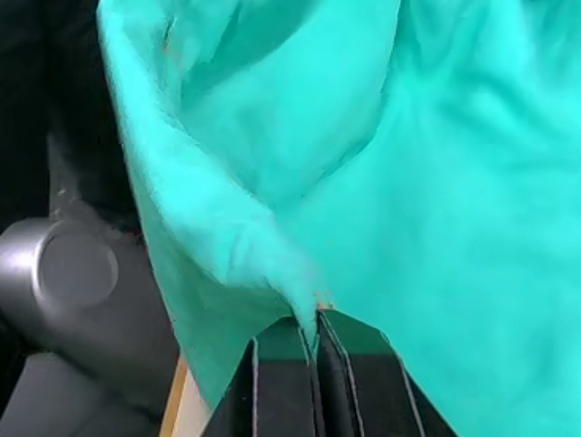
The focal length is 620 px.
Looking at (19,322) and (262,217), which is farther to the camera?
(19,322)

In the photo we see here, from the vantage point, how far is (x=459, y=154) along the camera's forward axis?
0.816ft

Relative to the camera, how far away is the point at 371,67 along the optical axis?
24.5 centimetres

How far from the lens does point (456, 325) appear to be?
0.21m

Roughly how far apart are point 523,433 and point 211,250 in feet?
0.41

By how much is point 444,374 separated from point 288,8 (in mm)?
126

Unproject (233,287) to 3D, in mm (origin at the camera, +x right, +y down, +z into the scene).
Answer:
(-9, 11, 101)

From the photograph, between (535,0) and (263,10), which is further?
(535,0)

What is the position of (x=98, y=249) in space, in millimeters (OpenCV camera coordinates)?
(-149, 24, 477)

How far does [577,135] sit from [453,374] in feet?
0.39

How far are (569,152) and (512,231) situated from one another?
0.154ft

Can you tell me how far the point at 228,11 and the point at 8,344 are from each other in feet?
1.07

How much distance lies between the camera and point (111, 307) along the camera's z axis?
47.0 cm

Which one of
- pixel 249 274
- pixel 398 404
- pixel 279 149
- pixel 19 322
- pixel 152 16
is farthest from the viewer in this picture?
pixel 19 322

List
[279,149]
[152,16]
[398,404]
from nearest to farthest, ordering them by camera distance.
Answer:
[398,404]
[152,16]
[279,149]

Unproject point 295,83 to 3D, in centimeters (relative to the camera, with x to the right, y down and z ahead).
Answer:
(0.1, -4.6, 21.7)

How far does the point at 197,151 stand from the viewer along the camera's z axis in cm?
11.9

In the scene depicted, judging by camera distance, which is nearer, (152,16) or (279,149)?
(152,16)

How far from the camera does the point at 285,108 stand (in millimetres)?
216

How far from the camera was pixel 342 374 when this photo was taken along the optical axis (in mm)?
73

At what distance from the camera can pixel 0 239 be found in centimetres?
43.3

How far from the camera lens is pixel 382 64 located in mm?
251
